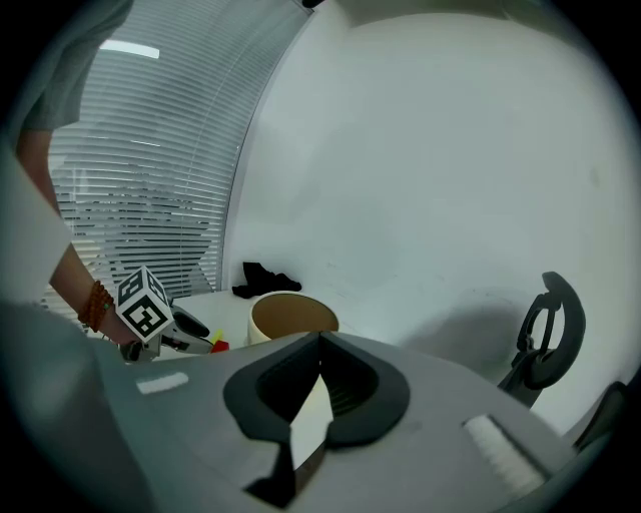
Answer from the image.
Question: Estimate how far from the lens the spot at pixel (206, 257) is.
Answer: Approximately 0.503 metres

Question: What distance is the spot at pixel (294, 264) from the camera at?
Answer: Approximately 0.721 metres

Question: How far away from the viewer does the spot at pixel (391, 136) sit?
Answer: Approximately 0.435 metres

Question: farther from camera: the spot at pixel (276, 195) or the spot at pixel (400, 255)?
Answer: The spot at pixel (276, 195)

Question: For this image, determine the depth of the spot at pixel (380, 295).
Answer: Approximately 0.494 metres

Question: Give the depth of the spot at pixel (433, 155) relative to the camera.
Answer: Approximately 0.365 metres

